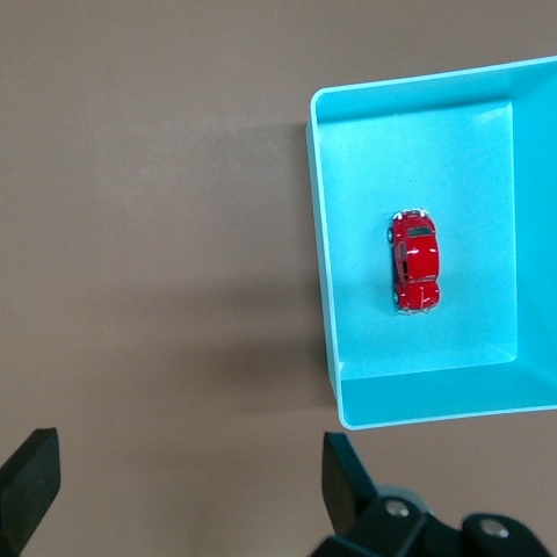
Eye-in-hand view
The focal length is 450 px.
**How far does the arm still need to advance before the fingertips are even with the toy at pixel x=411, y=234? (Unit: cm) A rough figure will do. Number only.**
32

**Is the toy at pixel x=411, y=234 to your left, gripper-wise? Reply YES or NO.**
NO.

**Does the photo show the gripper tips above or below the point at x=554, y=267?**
Below.

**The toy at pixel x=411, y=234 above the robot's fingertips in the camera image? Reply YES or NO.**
YES.

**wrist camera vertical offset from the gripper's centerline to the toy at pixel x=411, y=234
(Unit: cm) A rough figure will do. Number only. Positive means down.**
-7

